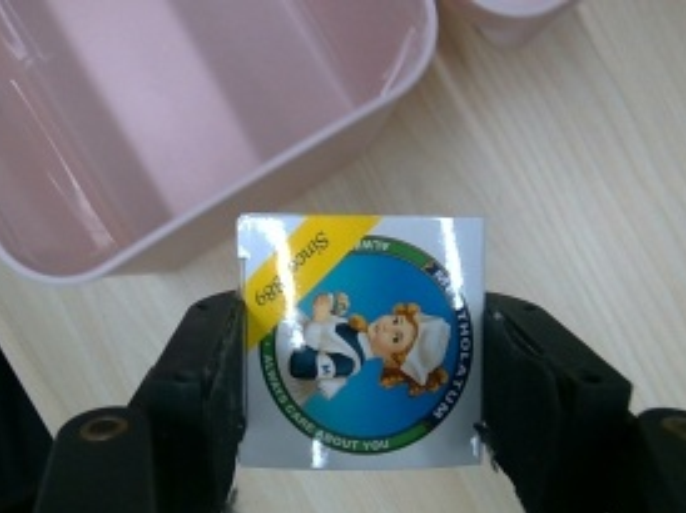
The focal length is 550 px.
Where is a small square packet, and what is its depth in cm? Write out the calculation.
Pixel: (361, 281)
Endpoints: (361, 216), (361, 469)
Size in the image = 469 − 216 = 253 px
Actual size ≈ 4.6 cm
Depth = focal length × actual size / size in the image = 550 × 4.6 / 253 = 10.0 cm
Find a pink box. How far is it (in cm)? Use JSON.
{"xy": [126, 118], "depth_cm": 29.0}
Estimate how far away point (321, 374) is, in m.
0.098
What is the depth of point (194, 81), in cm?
29.0
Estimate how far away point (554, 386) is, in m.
0.073
